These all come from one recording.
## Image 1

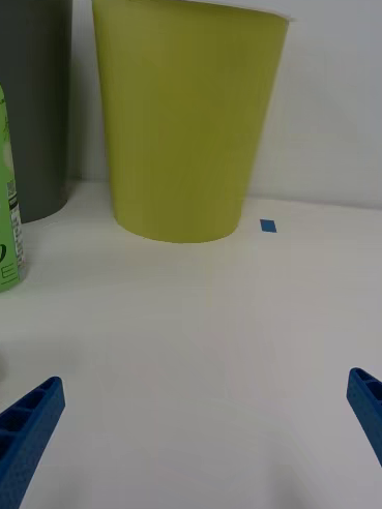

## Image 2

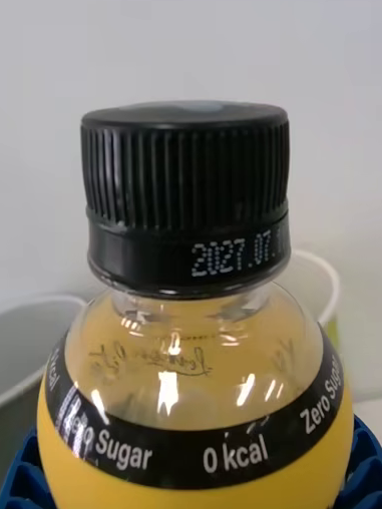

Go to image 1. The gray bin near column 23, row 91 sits 391 millimetres from the camera.
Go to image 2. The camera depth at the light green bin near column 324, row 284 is 327 millimetres.
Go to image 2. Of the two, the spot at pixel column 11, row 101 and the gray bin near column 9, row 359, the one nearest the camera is the spot at pixel column 11, row 101.
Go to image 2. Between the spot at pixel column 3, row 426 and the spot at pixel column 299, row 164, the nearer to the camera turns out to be the spot at pixel column 3, row 426.
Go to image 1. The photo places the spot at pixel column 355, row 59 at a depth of 518 millimetres.
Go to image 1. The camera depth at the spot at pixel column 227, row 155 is 413 millimetres.
